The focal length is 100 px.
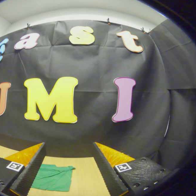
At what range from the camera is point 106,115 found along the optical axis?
0.568 meters

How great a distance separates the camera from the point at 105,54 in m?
0.602

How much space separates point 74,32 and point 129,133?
95.6 cm

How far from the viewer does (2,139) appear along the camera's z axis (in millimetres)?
383

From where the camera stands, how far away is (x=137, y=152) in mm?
613

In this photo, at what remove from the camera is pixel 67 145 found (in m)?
0.525

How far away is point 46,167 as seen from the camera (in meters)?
0.388

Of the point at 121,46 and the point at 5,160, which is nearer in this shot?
the point at 5,160

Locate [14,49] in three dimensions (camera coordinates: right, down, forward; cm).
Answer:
(-61.5, -47.5, 44.1)

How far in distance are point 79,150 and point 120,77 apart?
2.006ft

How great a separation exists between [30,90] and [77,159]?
25.91 inches

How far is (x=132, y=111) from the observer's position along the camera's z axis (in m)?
0.601

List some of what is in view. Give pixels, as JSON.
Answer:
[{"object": "table", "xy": [84, 177]}]

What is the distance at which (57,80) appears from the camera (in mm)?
518

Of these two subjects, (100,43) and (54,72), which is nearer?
(54,72)

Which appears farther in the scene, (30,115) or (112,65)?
(112,65)

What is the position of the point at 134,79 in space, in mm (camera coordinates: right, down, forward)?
(257, -143, 608)

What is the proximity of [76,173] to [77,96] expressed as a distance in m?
0.555
